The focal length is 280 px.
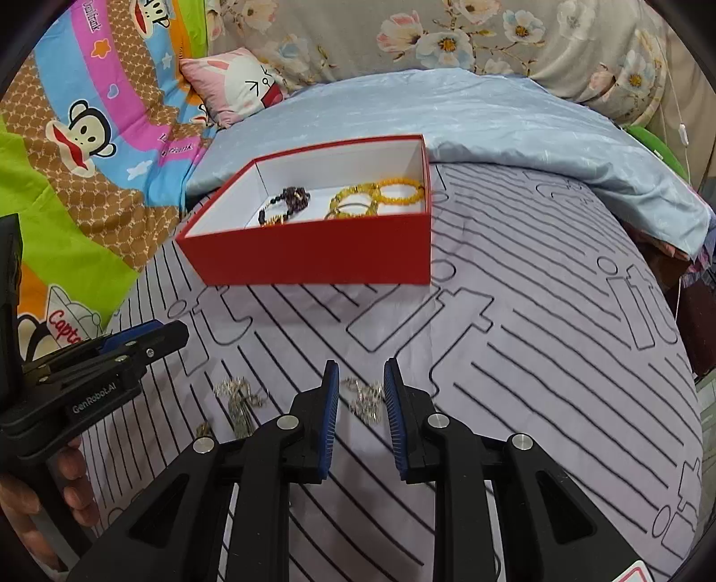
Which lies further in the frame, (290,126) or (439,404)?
(290,126)

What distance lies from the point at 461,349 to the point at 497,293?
0.190 feet

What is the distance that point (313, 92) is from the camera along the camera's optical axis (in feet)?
2.581

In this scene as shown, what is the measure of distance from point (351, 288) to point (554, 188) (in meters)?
0.306

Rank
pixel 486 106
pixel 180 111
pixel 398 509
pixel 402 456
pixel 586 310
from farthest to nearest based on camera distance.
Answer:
1. pixel 180 111
2. pixel 486 106
3. pixel 586 310
4. pixel 398 509
5. pixel 402 456

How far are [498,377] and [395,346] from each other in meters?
0.073

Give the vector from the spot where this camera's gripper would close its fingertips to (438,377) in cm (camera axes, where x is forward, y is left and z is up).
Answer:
(3.8, -4.9, -1.2)

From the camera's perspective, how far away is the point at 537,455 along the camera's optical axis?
0.056 m

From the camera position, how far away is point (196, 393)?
18.6cm

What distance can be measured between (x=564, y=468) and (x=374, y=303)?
0.596ft

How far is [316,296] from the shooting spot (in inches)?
8.98

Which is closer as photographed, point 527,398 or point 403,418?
point 403,418

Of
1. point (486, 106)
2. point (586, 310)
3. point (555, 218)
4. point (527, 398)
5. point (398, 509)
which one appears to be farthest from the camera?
point (486, 106)

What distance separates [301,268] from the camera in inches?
8.72

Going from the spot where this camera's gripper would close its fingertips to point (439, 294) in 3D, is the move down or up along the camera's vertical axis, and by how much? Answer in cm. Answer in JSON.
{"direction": "up", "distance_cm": 4.2}

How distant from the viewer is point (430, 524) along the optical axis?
0.111 m

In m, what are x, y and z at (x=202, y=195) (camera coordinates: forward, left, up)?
(0.441, 0.299, 0.202)

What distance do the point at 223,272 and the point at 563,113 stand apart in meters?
0.910

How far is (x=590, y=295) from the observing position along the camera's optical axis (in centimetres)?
17.4

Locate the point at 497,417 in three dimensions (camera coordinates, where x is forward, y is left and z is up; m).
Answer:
(0.142, -0.083, -0.070)

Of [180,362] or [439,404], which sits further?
[180,362]

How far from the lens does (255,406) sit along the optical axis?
0.175 meters

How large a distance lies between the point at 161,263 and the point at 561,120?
0.869m

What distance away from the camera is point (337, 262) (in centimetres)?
21.0

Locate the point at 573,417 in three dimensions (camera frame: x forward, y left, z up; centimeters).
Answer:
(12.6, -13.6, -7.4)

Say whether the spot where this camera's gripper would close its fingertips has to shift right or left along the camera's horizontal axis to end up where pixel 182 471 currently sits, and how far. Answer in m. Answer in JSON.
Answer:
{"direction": "left", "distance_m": 0.048}

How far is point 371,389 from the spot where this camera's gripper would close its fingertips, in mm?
47
